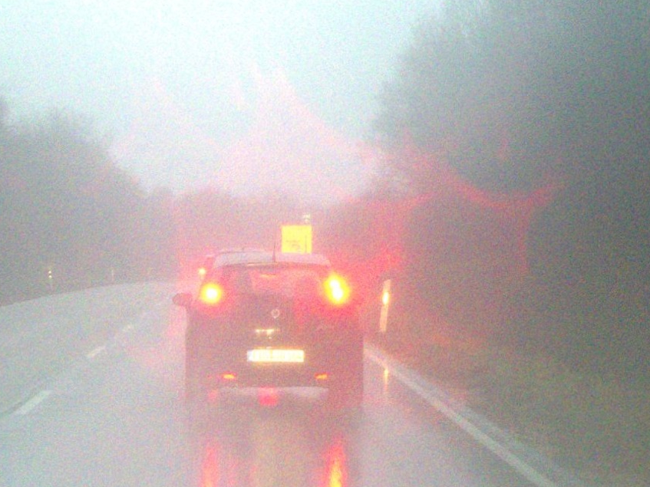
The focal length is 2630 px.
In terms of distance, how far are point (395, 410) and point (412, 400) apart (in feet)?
0.57

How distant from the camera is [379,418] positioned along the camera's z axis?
23.5 meters

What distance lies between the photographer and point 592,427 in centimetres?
2225

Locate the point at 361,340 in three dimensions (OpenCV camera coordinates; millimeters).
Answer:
(319, 864, 23446)

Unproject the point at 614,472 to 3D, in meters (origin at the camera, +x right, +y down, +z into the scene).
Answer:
(1.97, 1.54, 17.91)

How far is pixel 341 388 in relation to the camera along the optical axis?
924 inches

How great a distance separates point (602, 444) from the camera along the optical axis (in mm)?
20145

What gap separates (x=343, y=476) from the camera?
23.7m

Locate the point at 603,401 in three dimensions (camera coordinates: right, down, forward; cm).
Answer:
(255, 144, 2410)

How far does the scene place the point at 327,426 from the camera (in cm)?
2346

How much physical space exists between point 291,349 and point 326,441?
2.85ft

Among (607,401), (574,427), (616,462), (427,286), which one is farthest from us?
(427,286)

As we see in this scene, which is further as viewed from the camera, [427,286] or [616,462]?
[427,286]

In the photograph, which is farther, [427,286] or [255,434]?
[427,286]

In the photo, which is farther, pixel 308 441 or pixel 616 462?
pixel 308 441

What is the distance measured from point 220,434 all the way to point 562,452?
438 centimetres

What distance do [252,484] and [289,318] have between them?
4.93 ft

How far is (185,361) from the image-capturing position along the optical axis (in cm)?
2335

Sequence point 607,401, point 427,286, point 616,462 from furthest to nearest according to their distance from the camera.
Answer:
point 427,286
point 607,401
point 616,462

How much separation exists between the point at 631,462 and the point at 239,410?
6.22 m

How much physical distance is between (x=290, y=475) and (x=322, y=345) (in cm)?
120

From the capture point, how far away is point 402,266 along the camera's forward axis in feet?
155

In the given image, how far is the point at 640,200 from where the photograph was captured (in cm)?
4680
